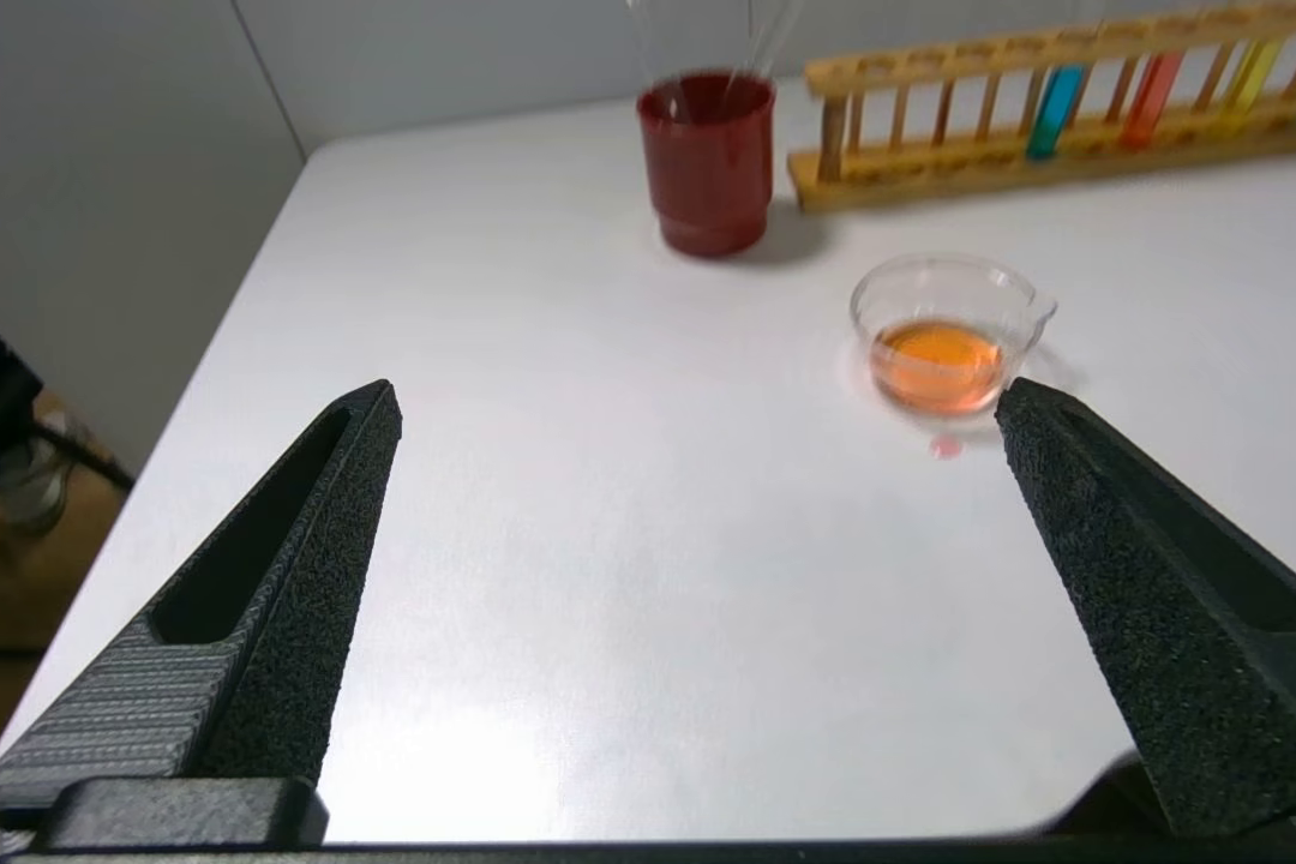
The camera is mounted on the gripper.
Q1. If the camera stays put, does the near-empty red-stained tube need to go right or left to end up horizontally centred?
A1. left

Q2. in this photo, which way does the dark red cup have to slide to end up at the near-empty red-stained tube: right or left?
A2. right

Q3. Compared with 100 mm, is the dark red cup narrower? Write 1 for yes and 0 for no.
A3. 1

